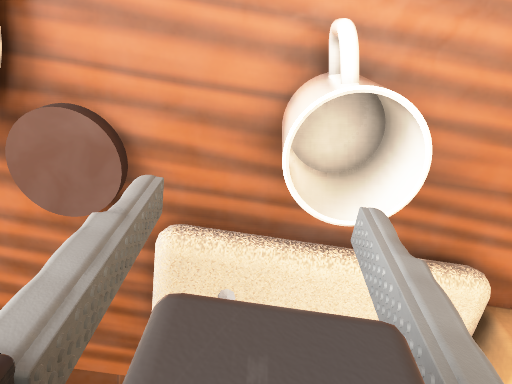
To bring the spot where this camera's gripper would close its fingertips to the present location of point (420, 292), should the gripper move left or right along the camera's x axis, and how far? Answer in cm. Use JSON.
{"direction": "right", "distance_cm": 4.5}

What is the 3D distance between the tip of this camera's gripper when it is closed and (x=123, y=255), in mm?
65

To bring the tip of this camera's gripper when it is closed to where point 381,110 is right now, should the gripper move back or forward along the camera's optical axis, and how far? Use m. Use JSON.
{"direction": "forward", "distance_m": 0.146}

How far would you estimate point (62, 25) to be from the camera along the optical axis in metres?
0.304

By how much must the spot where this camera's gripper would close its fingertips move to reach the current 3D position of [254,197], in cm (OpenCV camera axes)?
(-0.3, -0.3, 18.6)

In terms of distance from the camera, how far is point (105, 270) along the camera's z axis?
0.106 metres

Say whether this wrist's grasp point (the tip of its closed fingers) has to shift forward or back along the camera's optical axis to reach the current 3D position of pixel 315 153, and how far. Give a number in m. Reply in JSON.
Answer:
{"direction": "forward", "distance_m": 0.162}

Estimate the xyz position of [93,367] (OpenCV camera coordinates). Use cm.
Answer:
(-17.9, 19.4, 44.2)

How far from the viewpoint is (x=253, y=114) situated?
325 mm

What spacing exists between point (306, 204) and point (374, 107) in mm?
112

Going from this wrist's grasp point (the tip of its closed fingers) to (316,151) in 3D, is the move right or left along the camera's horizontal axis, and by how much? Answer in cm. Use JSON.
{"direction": "right", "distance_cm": 4.8}

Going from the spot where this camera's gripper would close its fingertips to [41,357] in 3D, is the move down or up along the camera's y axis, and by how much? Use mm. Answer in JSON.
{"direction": "down", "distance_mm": 24}

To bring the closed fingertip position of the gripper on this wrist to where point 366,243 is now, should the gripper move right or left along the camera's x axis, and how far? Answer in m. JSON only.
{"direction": "right", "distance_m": 0.039}

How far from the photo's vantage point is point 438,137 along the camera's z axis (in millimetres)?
327

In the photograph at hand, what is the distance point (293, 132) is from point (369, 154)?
11.6cm

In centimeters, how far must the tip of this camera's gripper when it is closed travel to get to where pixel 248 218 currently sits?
19.5

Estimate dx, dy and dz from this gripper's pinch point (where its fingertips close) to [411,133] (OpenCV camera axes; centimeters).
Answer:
(9.9, -4.5, 9.1)

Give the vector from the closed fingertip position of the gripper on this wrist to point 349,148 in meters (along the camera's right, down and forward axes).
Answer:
(0.075, -0.043, 0.159)

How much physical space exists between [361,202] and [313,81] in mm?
94

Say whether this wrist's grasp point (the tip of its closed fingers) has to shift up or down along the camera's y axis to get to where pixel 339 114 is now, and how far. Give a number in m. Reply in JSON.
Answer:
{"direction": "up", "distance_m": 0.069}
